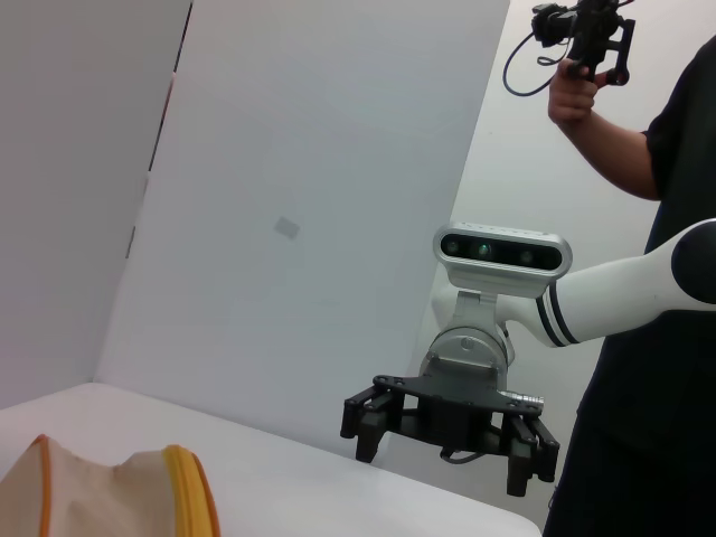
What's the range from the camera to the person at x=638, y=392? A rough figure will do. around 34 in
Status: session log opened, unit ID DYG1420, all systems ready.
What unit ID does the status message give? DYG1420
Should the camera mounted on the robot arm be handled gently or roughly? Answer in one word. Gently
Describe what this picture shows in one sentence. A white robot arm with a black gripper and a mounted camera hangs over a white table, while a person in dark clothes stands at the right holding up a black device with a cable.
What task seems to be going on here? Someone seems to be guiding or operating a robot arm with a handheld device beside a white table.
